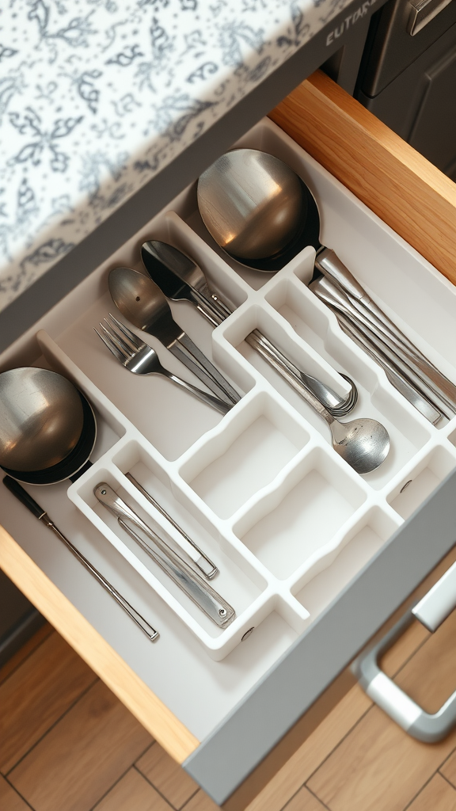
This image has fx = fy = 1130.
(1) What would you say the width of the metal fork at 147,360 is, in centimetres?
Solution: 2.9 cm
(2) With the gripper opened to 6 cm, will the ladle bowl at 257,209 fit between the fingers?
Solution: No
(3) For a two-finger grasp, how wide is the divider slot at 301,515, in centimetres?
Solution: 7.5 cm
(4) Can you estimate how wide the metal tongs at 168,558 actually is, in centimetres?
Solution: 2.7 cm
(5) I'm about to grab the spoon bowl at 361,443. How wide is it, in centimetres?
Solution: 5.2 cm
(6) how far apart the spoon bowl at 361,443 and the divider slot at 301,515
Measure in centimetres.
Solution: 9.4 cm
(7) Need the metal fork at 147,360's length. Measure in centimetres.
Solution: 16.4 cm
